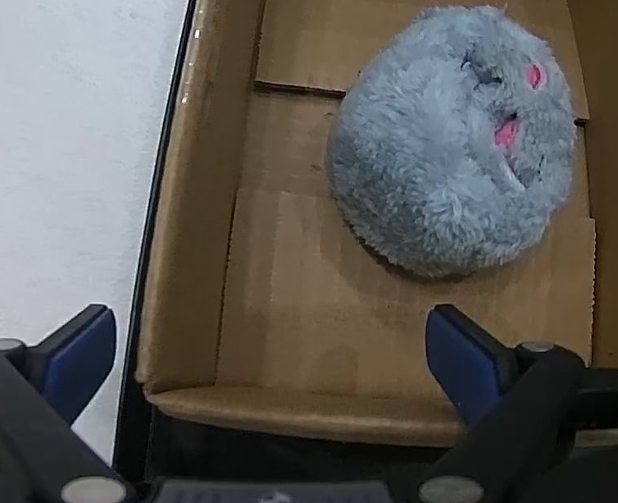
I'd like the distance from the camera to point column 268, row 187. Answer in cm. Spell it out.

twenty-three centimetres

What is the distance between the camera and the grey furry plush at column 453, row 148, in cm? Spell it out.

sixteen centimetres

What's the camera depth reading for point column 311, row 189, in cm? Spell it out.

twenty-three centimetres

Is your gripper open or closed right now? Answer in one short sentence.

My gripper is open, with its two fingers spread wide apart.

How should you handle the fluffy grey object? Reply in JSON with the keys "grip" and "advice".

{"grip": "gentle but secure", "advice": "It looks soft and squashy, so close the fingers around its body until it is held firmly, without pulling at the fur."}

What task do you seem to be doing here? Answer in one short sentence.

I seem to be either picking a grey plush out of a cardboard box or having just placed it there.

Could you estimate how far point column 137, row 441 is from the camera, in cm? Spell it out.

twenty centimetres

